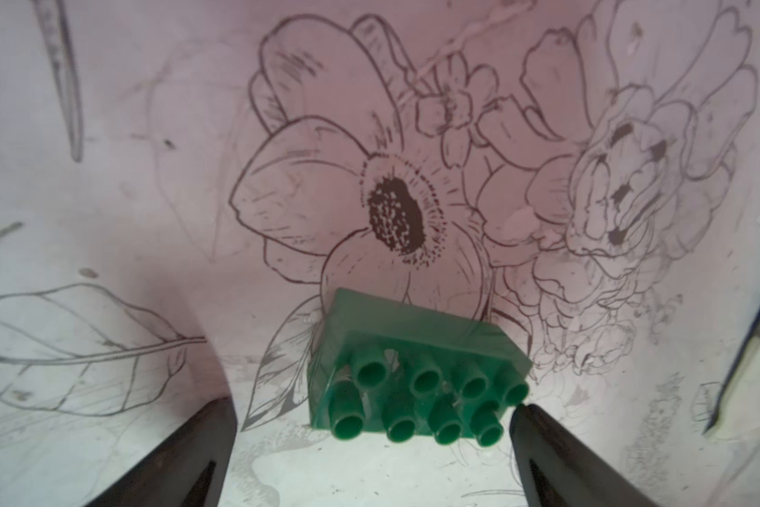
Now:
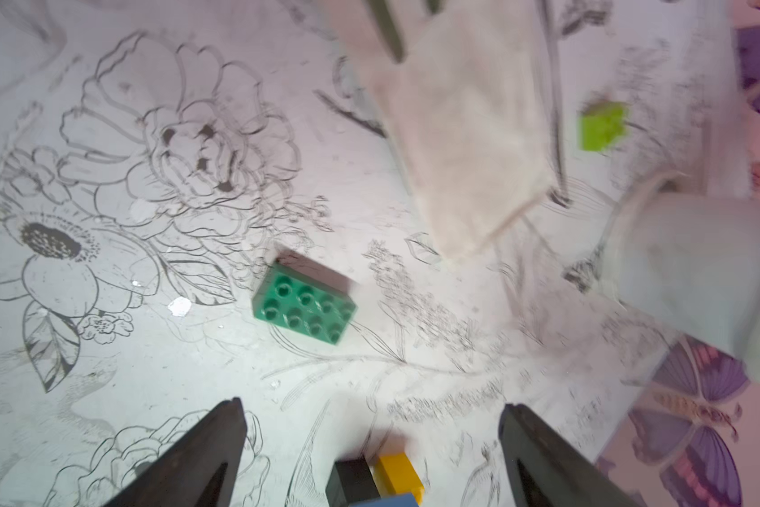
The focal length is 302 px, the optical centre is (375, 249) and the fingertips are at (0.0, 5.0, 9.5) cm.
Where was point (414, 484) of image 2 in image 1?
out of view
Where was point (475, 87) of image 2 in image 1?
out of view
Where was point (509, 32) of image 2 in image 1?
out of view
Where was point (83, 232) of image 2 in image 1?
[440, 222]
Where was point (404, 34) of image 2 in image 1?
out of view
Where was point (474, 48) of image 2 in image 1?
out of view
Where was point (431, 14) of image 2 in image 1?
out of view
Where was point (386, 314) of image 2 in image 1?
[619, 464]
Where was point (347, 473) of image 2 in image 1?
out of view
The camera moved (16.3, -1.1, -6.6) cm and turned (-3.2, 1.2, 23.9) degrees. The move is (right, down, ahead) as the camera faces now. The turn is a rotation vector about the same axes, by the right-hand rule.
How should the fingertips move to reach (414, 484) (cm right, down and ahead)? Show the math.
Match in image 1: out of view, so can't triangulate
Depth ≈ 28.2 cm
Right of the camera ≈ 3.7 cm
Down from the camera ≈ 20.6 cm
Offset = (right, down, depth) - fingertips = (3.7, 20.6, 28.2) - (0.0, 5.0, 9.5) = (3.7, 15.6, 18.7) cm
Between the fingers? no
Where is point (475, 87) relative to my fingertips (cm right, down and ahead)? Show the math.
Match in image 1: out of view, so can't triangulate
Depth ≈ 21.4 cm
Right of the camera ≈ 7.2 cm
Down from the camera ≈ -10.8 cm
Offset = (right, down, depth) - fingertips = (7.2, -10.8, 21.4) - (0.0, 5.0, 9.5) = (7.2, -15.8, 11.9) cm
Between the fingers? no
